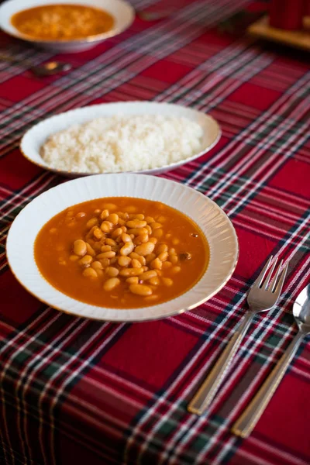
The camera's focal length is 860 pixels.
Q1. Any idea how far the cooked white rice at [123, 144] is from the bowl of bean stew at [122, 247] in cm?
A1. 18.8

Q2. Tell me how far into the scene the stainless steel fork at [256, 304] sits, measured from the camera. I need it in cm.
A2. 82.2

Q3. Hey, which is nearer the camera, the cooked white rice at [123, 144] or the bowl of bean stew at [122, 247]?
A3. bowl of bean stew

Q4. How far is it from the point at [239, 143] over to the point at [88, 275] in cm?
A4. 36.3

